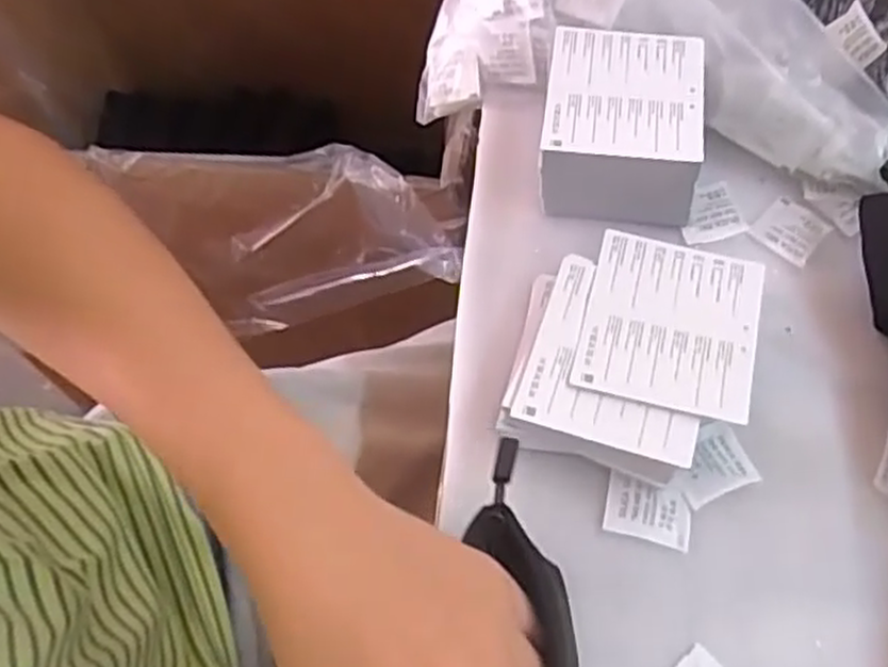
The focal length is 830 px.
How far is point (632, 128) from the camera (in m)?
0.470
